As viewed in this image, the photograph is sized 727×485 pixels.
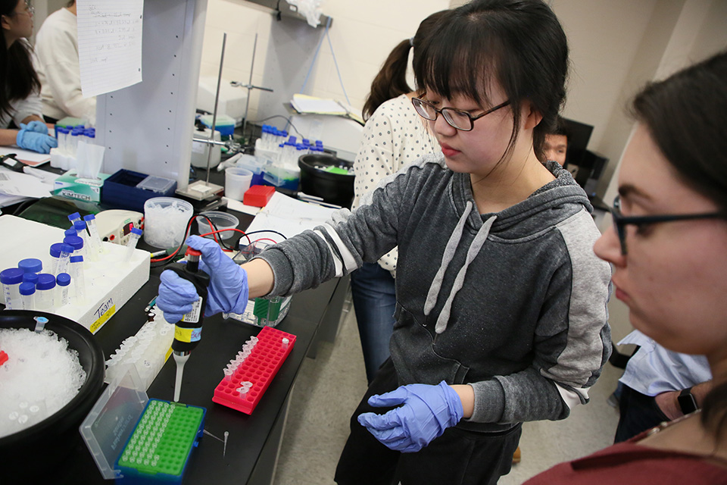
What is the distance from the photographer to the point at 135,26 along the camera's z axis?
120 centimetres

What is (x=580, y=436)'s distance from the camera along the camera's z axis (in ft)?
7.21

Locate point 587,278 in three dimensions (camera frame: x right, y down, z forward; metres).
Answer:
(0.40, 0.06, 0.77)

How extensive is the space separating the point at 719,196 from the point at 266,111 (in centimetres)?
300

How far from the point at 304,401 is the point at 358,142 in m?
1.41

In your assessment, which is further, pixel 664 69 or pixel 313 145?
pixel 664 69

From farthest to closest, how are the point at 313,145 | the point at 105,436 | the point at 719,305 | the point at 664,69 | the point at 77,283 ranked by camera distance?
1. the point at 664,69
2. the point at 313,145
3. the point at 77,283
4. the point at 105,436
5. the point at 719,305

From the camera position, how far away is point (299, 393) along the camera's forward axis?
2098 millimetres

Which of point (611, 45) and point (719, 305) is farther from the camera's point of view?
point (611, 45)

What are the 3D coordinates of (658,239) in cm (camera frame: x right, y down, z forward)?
(32, 0, 47)

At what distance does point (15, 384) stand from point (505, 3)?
1.04 m

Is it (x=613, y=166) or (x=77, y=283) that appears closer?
(x=77, y=283)

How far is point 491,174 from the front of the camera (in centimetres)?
90

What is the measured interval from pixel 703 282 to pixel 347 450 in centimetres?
104

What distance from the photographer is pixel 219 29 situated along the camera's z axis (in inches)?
130

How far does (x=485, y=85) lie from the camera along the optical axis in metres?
0.77

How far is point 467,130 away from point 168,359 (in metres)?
0.79

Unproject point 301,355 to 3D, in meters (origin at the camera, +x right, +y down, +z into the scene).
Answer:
(-0.15, 0.28, 1.05)

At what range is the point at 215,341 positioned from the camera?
103 cm

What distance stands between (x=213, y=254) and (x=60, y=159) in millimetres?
1313

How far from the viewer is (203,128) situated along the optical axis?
2127 mm

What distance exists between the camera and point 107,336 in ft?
3.11

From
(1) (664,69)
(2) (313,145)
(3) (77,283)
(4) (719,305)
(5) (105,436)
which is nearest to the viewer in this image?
(4) (719,305)
